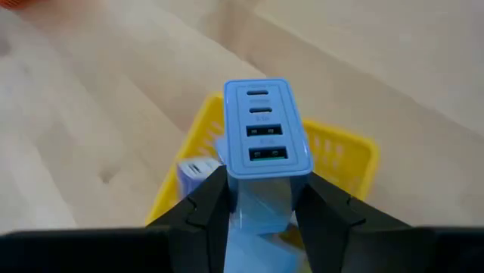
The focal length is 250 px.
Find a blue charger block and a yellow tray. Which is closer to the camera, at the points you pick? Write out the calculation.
Blue charger block: at (269, 163), depth: about 8.0 cm
Yellow tray: at (345, 152), depth: about 14.4 cm
Comparison: 8.0 < 14.4
Answer: blue charger block
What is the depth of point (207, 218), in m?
0.061
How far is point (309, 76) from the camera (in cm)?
21.4
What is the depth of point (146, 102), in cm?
26.5
